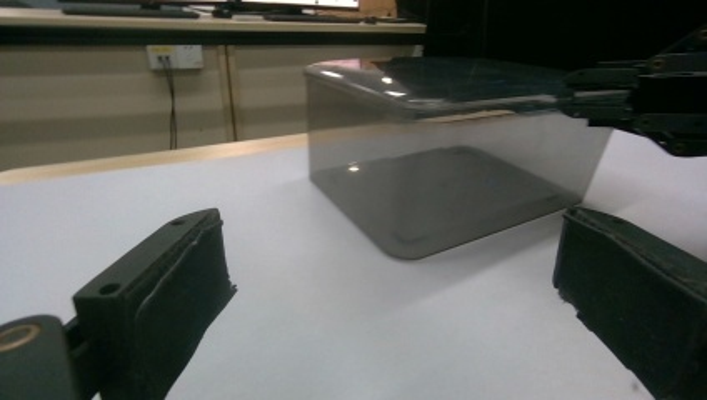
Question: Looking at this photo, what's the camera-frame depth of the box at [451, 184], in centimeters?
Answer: 23.1 centimetres

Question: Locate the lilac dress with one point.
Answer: Can't see any lilac dress

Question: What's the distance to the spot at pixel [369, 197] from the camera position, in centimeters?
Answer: 25.7 centimetres

